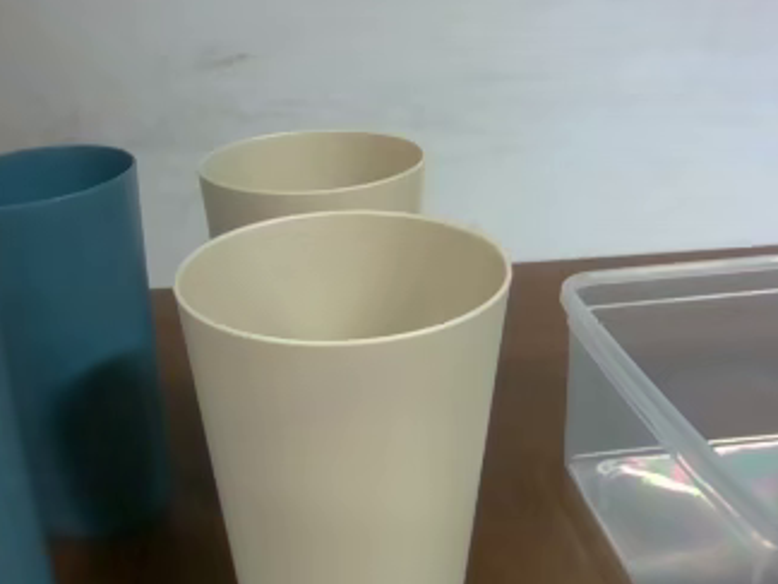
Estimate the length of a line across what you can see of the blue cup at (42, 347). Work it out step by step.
Actual size ≈ 17.6 cm
Opposite edges: (21, 152), (62, 532)
Apparent size = √((62 − 21)² + (532 − 152)²) = 382 px
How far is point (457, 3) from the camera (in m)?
0.534
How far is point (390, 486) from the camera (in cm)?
19.8
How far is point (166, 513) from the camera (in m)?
0.388
